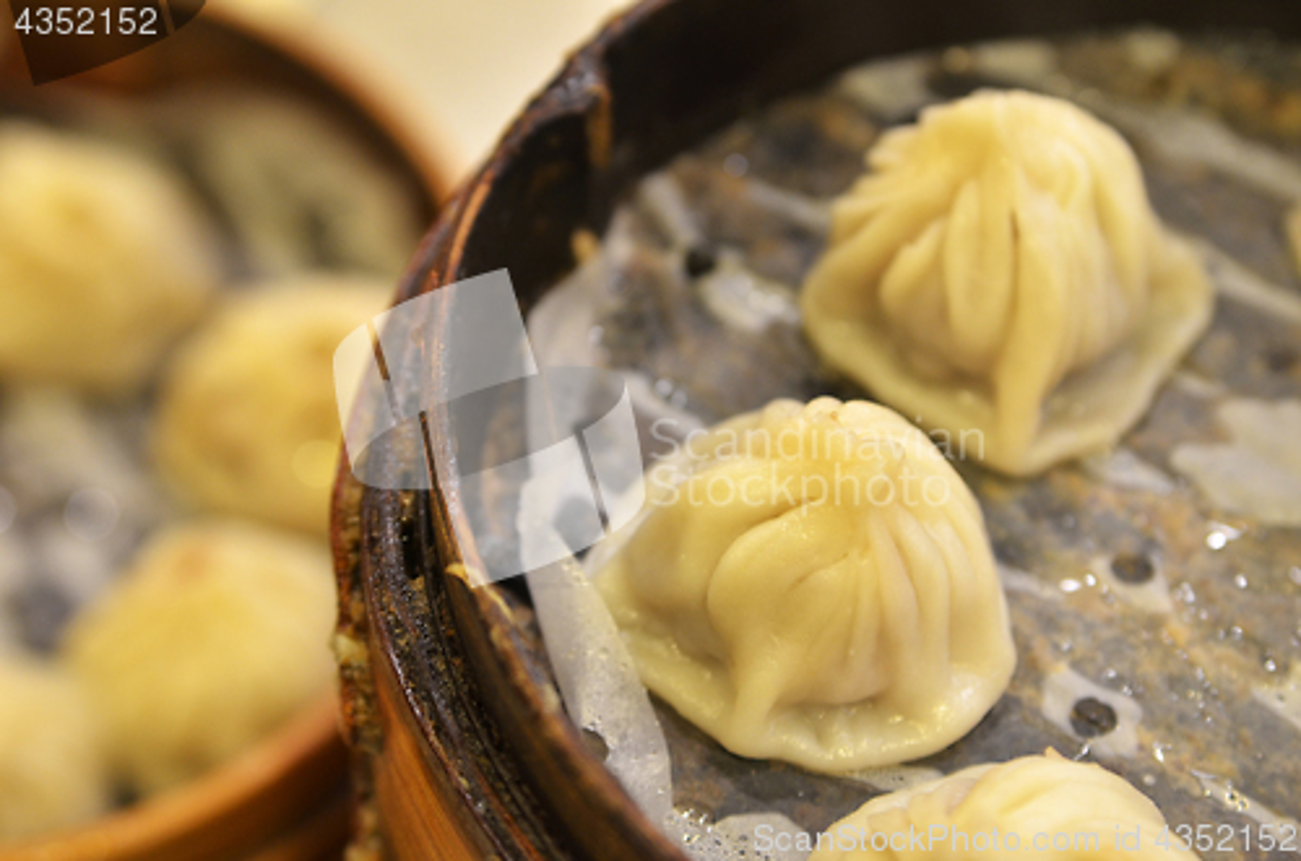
how wide is the steamed dumpling in basket at pixel (1005, 279), more than 36 millimeters?
Answer: Yes.
What depth does the camera see the steamed dumpling in basket at pixel (1005, 279) at? Roughly is fine.
Answer: About 225 millimeters.
